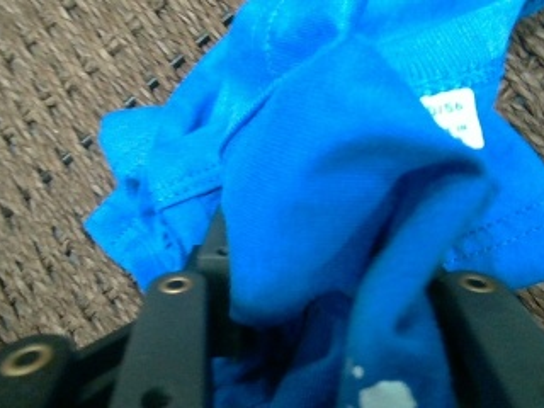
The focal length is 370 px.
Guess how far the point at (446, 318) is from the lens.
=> The point at (446, 318) sits about 2.7 inches away.
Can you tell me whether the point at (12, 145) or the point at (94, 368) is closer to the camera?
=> The point at (94, 368) is in front.
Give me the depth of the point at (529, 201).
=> About 3.8 inches.
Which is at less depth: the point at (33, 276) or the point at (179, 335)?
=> The closer one is the point at (179, 335).
